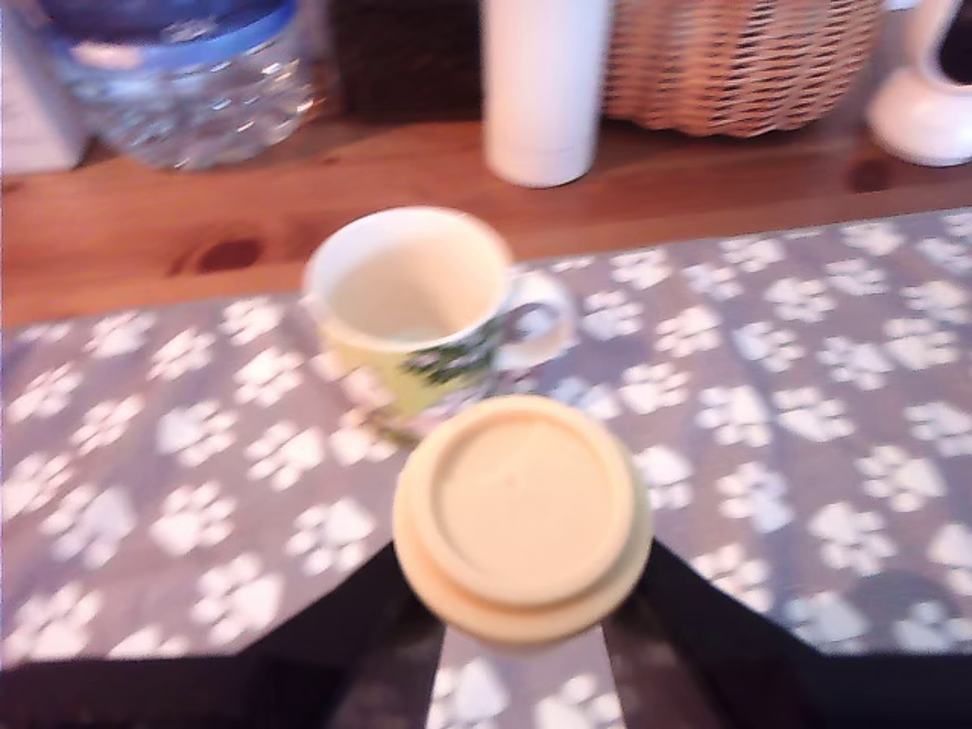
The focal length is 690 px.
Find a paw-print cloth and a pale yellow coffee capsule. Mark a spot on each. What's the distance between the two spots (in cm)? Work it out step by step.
Paw-print cloth: at (198, 485), depth: about 30.4 cm
Pale yellow coffee capsule: at (524, 530), depth: about 8.3 cm
Offset in the image plane: about 13.4 cm
Depth offset = 30.4 - 8.3 = 22.1 cm
Straight-line distance = sqrt(offset in the image plane^2 + depth offset^2) = sqrt(13.4^2 + 22.1^2) = 25.8 cm
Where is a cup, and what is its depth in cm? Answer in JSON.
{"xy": [413, 289], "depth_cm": 33.4}
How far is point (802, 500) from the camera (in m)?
0.297
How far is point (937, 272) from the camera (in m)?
0.386
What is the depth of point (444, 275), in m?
0.324
